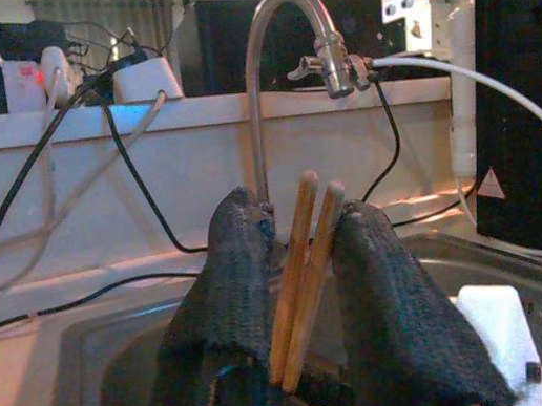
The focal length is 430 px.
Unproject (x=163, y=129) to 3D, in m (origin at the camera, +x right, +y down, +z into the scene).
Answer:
(-0.133, -0.090, 0.521)

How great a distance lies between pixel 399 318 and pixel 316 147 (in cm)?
57.9

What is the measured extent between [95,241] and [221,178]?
17.7 centimetres

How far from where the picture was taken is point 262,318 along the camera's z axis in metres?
0.06

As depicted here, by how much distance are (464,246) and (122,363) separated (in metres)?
0.47

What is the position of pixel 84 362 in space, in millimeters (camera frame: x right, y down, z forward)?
(-178, 153, 401)

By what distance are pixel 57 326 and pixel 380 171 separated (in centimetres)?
51.0

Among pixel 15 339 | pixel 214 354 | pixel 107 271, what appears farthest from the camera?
pixel 107 271

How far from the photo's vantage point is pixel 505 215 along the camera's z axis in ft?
1.90

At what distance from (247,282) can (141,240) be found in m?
0.50

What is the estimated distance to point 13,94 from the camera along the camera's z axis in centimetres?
49.3

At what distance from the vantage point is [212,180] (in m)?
0.56

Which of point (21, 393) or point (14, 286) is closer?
point (21, 393)

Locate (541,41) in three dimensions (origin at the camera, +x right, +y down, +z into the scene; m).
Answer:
(0.321, -0.192, 0.501)

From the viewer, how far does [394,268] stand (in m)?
0.07

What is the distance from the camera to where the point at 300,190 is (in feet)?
0.35

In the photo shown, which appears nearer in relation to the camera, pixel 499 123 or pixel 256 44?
pixel 256 44

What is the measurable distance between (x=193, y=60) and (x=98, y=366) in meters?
0.46

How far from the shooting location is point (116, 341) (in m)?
0.44

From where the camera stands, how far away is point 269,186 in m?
0.61

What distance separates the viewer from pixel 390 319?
2.52 inches

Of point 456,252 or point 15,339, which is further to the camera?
point 456,252

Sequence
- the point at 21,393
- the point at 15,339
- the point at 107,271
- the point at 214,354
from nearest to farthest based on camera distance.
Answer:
1. the point at 214,354
2. the point at 21,393
3. the point at 15,339
4. the point at 107,271
